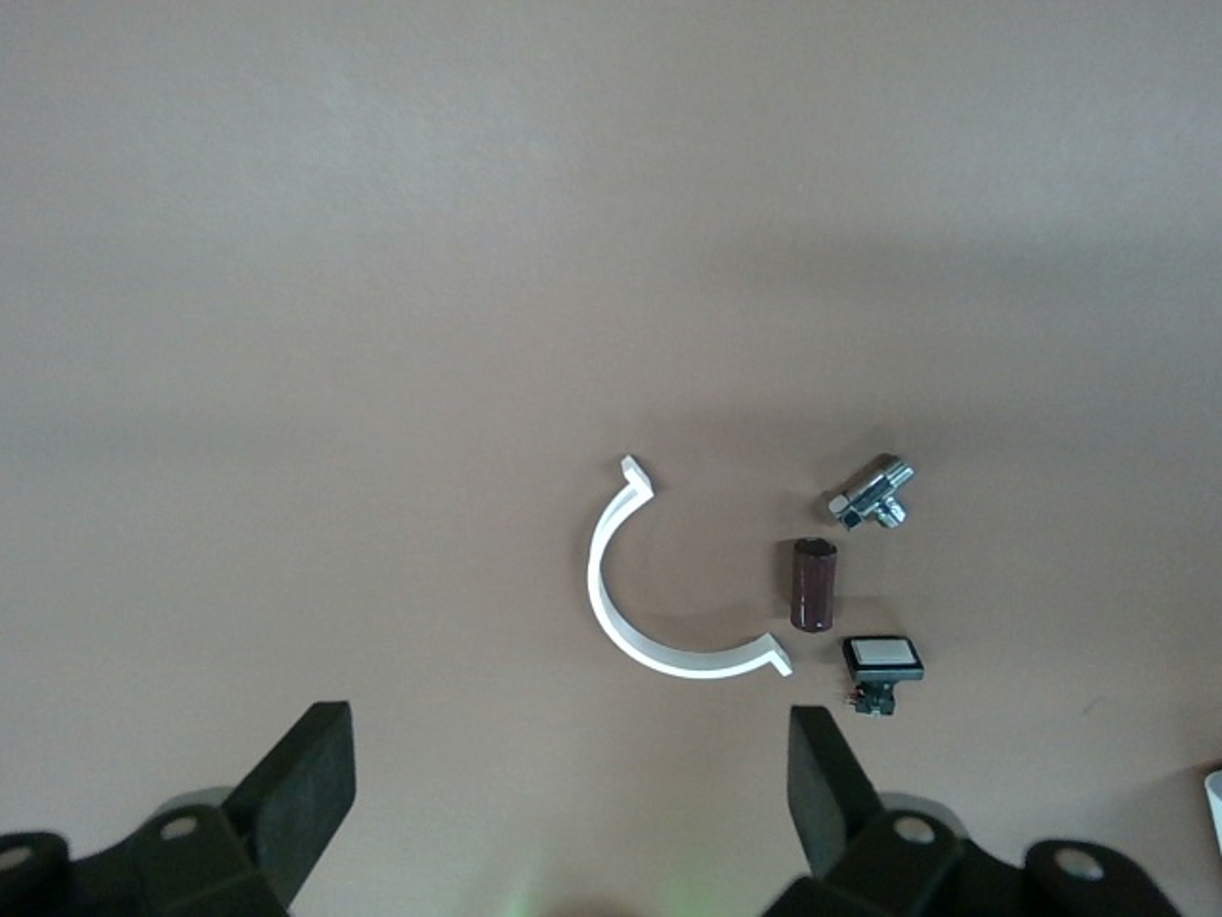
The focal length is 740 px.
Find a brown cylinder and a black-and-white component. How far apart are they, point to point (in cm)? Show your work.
Brown cylinder: at (814, 583), depth ~ 51.2 cm
Black-and-white component: at (883, 661), depth ~ 52.9 cm
Offset across the image ~ 8.0 cm
Depth offset = 52.9 - 51.2 = 1.7 cm
Distance = sqrt(offset across the image**2 + depth offset**2) = sqrt(8.0**2 + 1.7**2) = 8.2 cm
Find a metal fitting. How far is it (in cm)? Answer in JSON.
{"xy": [869, 493], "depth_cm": 49.4}
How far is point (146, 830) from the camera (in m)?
0.104
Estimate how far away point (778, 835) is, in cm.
61.8
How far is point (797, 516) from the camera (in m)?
0.521
